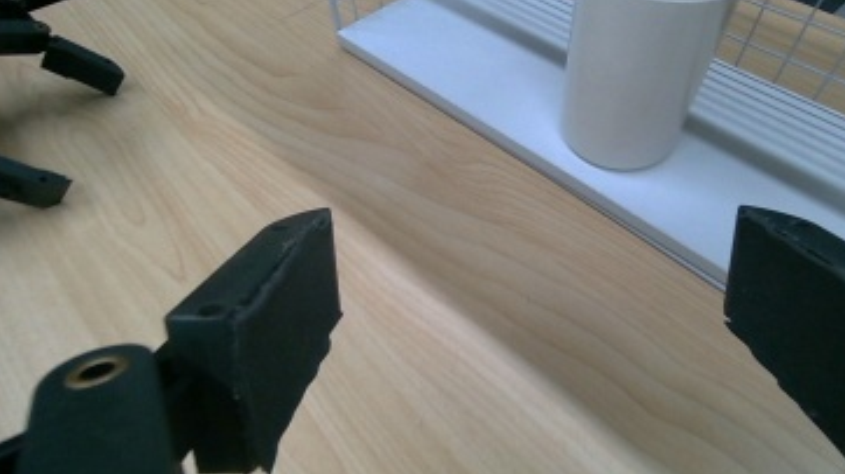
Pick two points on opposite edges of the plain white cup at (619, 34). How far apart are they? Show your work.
Physical size ≈ 6.4 cm
Edge pixels: (573, 14), (704, 71)
Apparent size = √((704 − 573)² + (71 − 14)²) = 143 px
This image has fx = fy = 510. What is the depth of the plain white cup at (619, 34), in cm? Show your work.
Depth = focal length × physical size / apparent size = 510 × 6.4 / 143 = 22.8 cm
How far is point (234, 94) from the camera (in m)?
0.34
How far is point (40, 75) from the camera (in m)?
0.35
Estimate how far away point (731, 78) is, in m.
0.33
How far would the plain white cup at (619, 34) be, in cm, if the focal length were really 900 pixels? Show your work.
Depth = focal length × physical size / apparent size = 900 × 6.4 / 143 = 40.3 cm
